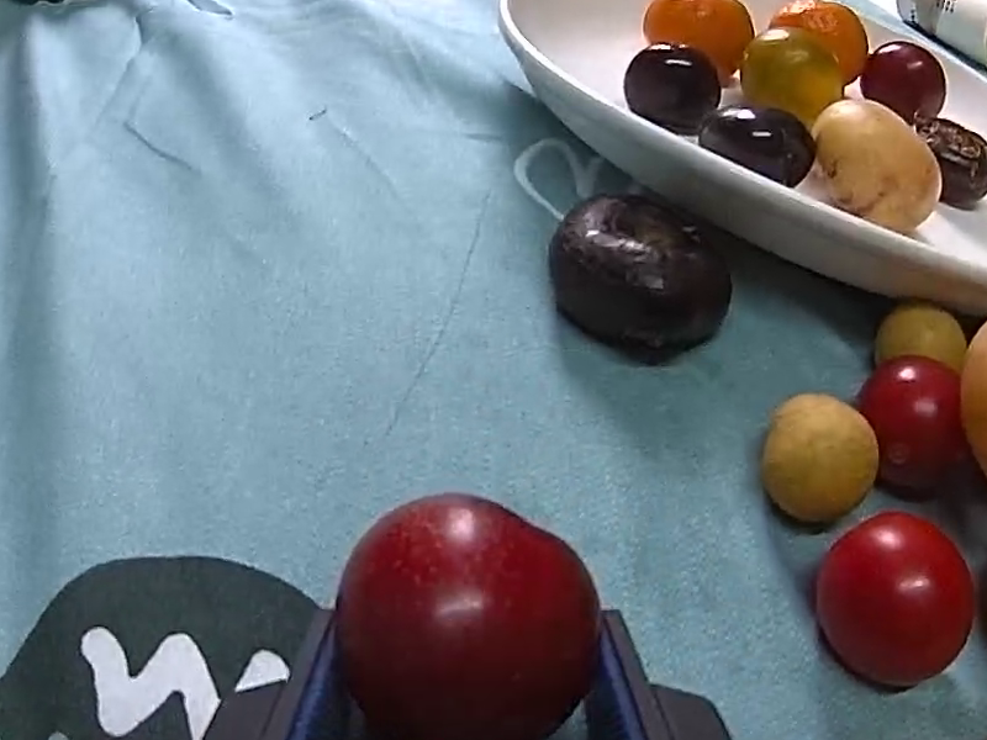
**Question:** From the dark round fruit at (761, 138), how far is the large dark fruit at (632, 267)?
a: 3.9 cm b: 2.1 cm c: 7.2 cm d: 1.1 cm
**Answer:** c

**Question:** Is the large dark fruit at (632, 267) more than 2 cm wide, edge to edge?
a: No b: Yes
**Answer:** b

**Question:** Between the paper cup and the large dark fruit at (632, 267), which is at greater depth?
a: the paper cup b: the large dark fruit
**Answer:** a

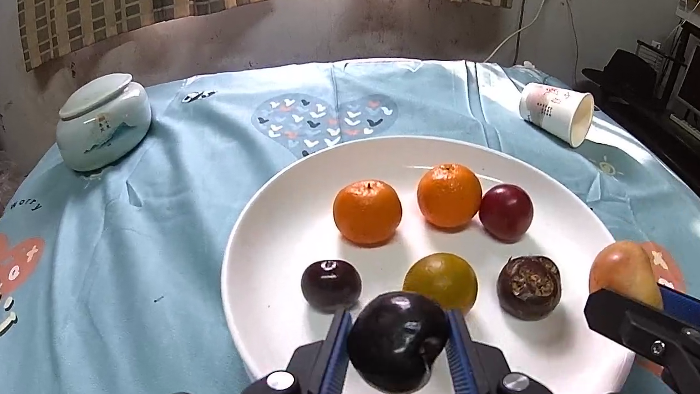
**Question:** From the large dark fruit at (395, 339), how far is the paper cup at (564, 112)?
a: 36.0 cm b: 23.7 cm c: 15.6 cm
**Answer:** a

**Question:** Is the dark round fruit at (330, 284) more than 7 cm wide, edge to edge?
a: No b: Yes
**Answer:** a

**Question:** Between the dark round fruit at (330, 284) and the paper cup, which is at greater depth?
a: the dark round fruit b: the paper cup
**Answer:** b

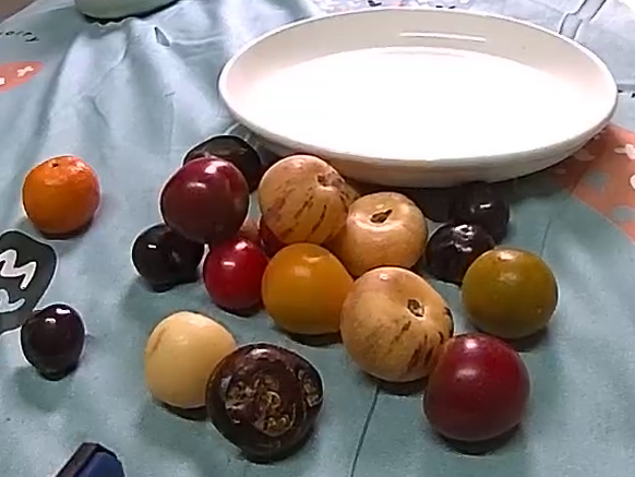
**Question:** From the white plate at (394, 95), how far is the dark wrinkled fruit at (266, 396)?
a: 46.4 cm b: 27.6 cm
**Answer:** b

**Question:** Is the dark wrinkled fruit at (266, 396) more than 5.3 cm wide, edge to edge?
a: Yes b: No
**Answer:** b

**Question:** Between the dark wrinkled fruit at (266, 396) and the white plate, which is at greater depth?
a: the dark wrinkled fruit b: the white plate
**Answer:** b

